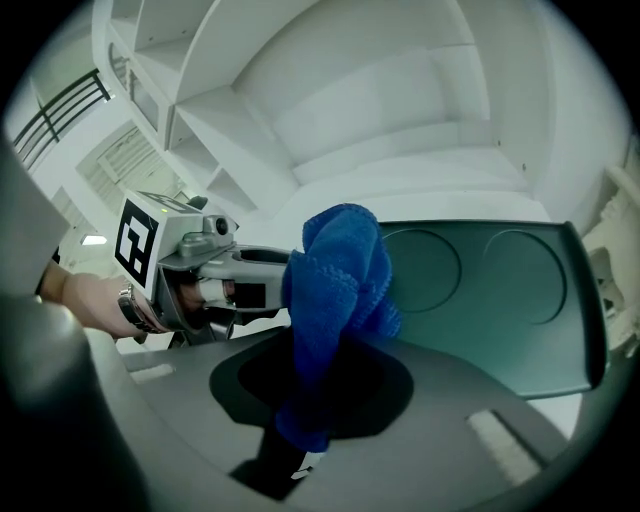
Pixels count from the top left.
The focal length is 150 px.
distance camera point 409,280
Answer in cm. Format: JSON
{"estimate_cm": 11.3}
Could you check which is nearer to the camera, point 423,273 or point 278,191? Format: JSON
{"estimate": "point 423,273"}
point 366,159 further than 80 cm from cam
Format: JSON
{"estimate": false}
